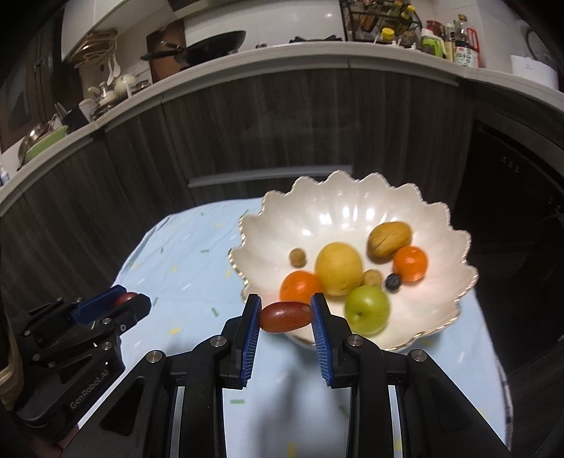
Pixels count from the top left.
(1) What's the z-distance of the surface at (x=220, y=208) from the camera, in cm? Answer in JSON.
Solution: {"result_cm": 42.5}
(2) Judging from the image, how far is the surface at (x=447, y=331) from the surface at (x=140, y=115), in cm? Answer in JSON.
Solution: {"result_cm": 96.2}
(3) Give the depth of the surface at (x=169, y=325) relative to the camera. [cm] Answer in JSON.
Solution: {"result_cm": 23.9}
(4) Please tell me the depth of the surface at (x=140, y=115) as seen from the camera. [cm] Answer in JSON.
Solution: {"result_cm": 54.5}
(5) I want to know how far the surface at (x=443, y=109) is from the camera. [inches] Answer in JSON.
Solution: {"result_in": 17.0}
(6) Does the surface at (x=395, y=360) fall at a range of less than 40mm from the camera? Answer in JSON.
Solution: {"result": false}
